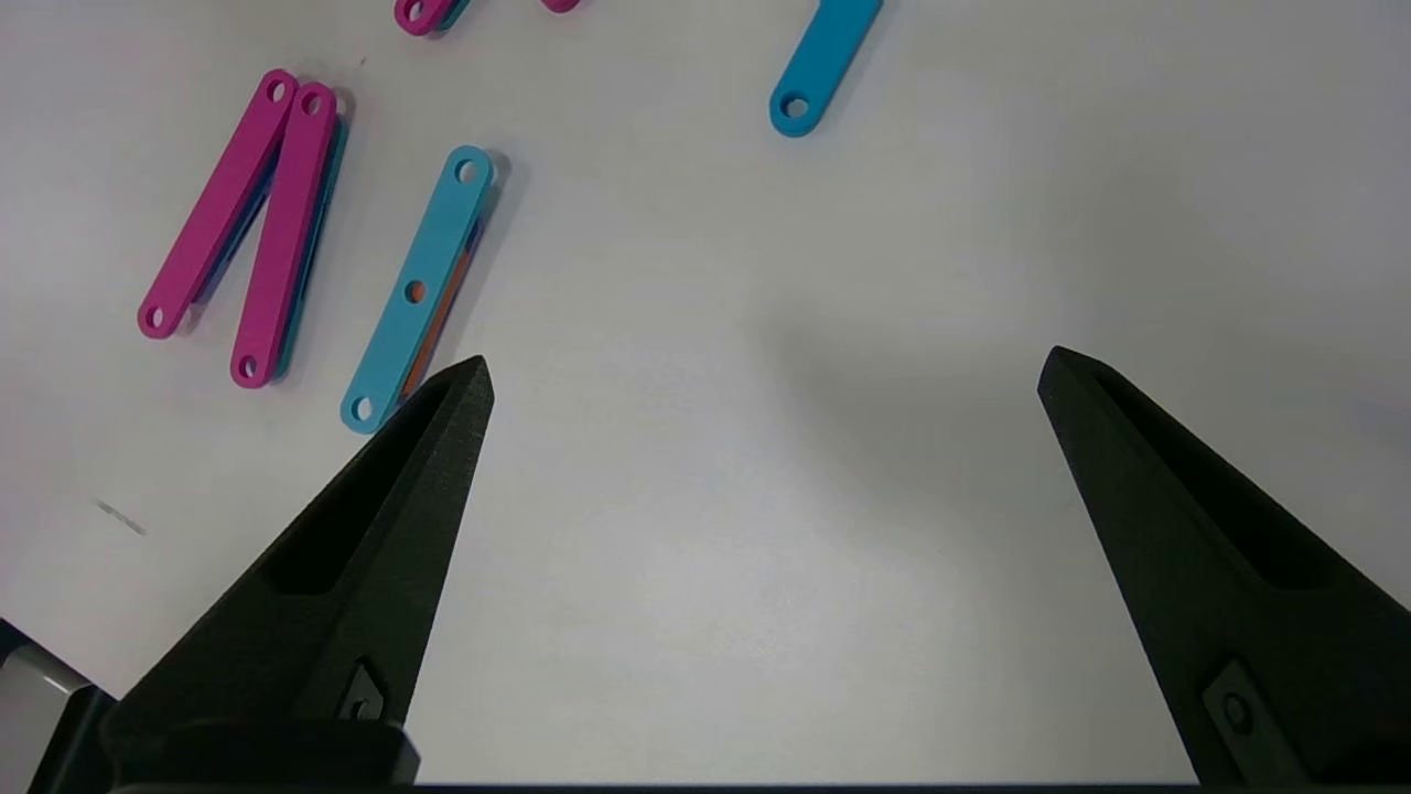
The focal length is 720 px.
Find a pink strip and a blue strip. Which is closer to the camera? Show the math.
Pink strip: pixel (227, 194), depth ≈ 30.3 cm
Blue strip: pixel (835, 34), depth ≈ 24.3 cm
Compare the depths: 24.3 < 30.3
Closer: blue strip
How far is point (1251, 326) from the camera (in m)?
0.213
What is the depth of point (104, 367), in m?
0.332
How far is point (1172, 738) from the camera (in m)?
0.211
